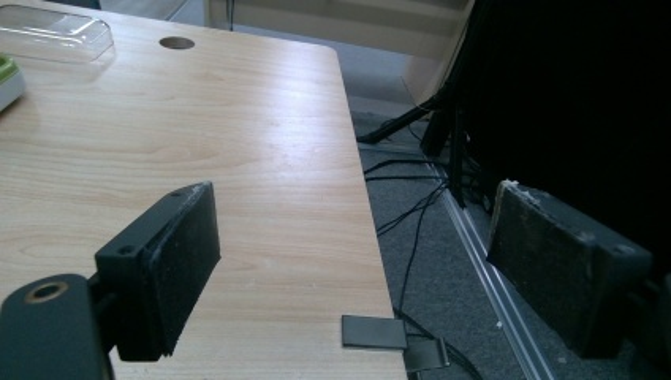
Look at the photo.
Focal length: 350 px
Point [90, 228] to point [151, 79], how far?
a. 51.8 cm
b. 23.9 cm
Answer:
b
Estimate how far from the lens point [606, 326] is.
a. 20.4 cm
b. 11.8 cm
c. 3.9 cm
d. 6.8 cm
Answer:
d
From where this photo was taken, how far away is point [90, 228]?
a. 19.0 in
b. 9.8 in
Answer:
b
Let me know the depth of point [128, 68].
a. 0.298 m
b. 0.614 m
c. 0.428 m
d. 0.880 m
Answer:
c
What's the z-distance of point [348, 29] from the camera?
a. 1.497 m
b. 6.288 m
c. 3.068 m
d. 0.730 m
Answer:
a
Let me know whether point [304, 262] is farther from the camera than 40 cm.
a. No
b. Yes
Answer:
a
